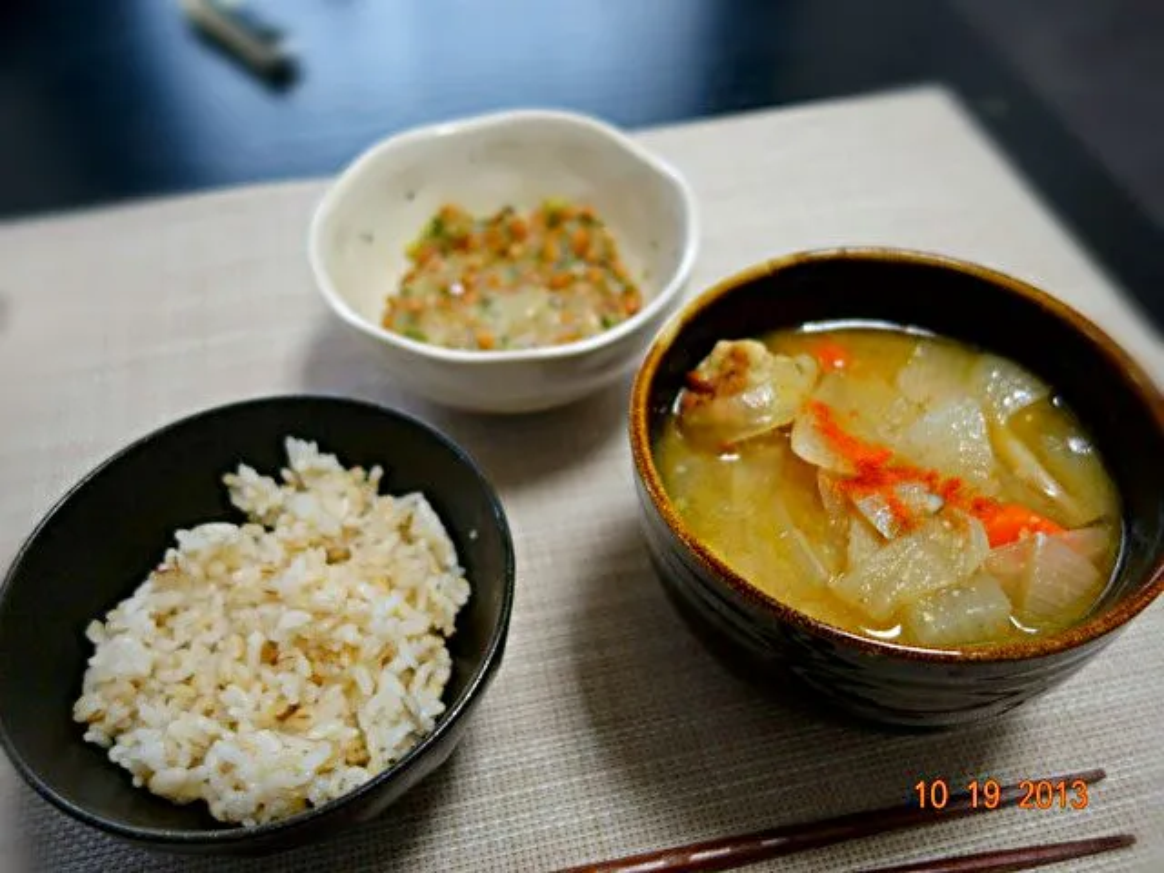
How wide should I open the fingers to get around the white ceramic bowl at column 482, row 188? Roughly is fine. 13 cm
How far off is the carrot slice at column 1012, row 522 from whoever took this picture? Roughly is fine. 38 cm
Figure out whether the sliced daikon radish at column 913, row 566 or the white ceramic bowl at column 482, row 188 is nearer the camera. The sliced daikon radish
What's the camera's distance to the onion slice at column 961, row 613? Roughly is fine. 36 cm
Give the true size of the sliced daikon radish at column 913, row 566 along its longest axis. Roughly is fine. 4 cm
